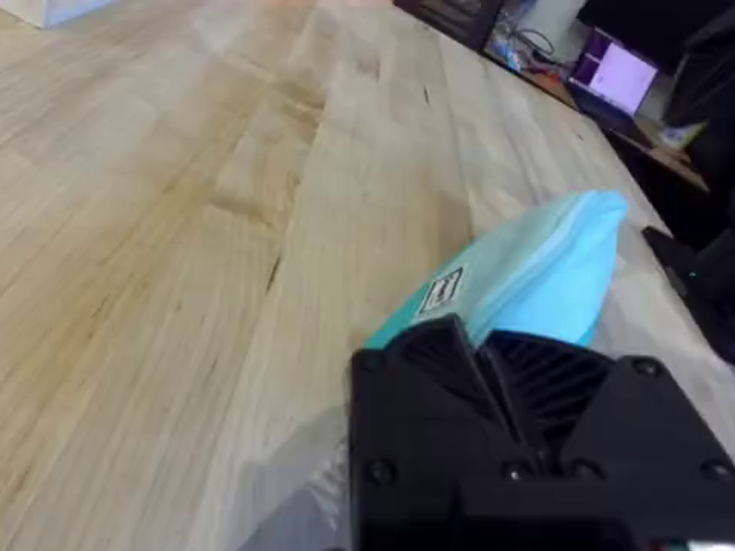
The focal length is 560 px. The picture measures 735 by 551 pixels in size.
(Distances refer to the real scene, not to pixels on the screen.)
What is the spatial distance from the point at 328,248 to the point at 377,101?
0.26 metres

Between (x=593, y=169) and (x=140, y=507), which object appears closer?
(x=140, y=507)

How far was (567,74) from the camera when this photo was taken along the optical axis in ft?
7.06

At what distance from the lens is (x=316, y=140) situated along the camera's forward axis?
0.41 meters

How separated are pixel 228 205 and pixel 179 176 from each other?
31 millimetres

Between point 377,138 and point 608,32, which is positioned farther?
point 608,32

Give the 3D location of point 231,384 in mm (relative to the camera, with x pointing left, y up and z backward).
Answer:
(54, -43, -219)

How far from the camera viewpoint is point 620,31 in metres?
2.04

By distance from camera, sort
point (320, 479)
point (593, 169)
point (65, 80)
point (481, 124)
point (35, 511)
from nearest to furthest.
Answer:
1. point (35, 511)
2. point (320, 479)
3. point (65, 80)
4. point (481, 124)
5. point (593, 169)

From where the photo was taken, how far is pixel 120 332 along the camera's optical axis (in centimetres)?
21.0

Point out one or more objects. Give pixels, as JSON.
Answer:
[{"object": "bag", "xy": [547, 276]}]

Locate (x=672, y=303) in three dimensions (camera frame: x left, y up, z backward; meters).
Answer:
(-0.281, -0.026, -0.527)

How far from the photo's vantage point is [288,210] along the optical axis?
327 millimetres

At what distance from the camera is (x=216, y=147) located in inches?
13.26

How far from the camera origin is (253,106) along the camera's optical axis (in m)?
0.40

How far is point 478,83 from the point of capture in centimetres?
78.9

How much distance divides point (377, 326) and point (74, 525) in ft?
0.55

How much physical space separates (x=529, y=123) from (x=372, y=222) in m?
0.48
